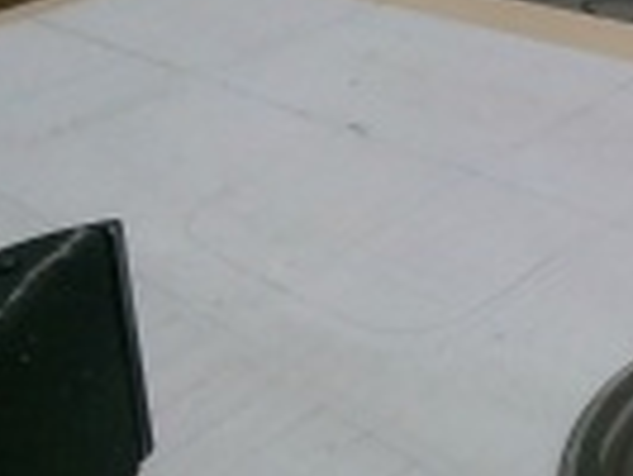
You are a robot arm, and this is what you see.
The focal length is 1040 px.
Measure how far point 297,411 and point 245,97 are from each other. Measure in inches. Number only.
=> 10.0
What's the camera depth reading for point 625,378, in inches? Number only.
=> 11.0
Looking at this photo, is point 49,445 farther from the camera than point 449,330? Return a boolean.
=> false
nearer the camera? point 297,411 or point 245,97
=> point 297,411
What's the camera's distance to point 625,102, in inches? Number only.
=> 17.6
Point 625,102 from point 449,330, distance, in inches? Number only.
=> 7.1
